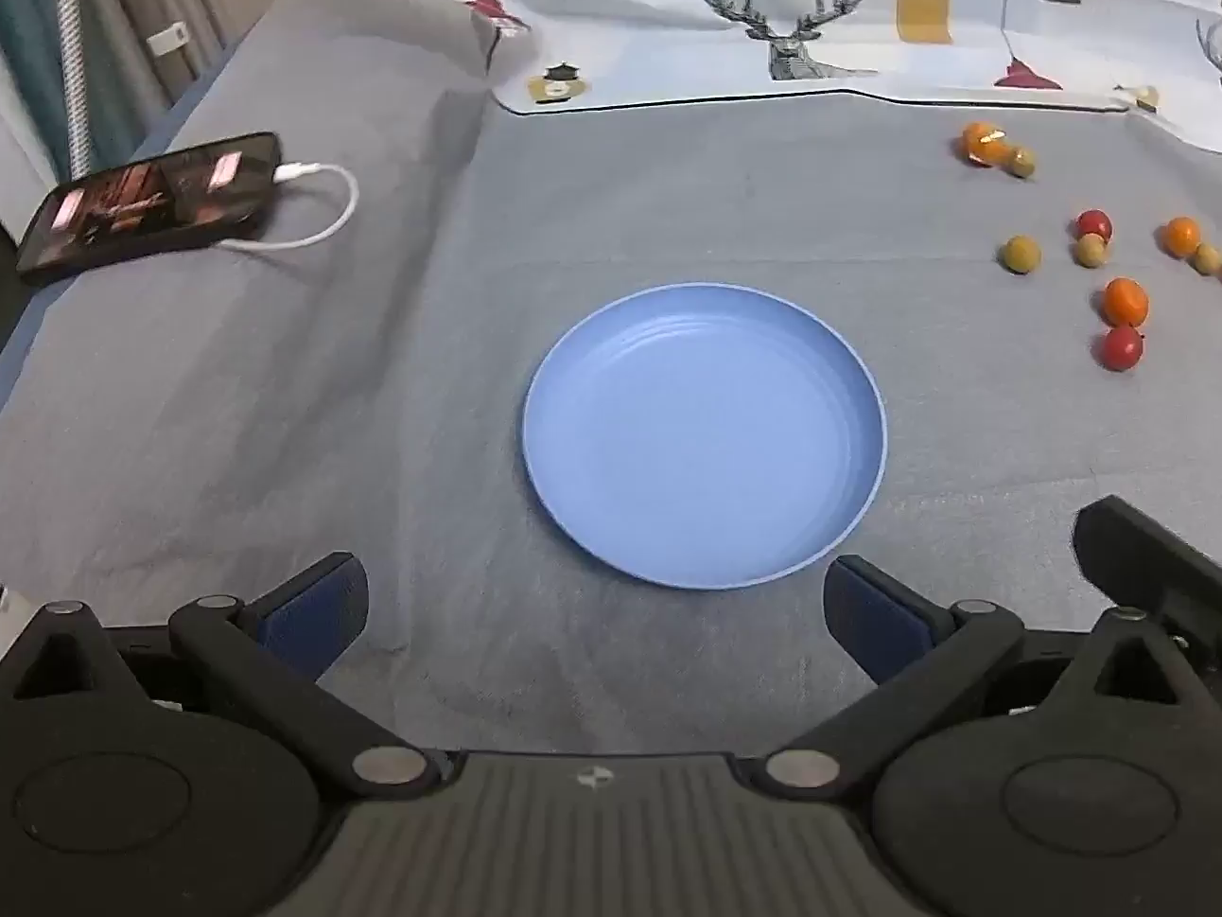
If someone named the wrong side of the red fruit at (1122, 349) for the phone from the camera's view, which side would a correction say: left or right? left
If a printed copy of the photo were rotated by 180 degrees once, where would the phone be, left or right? right
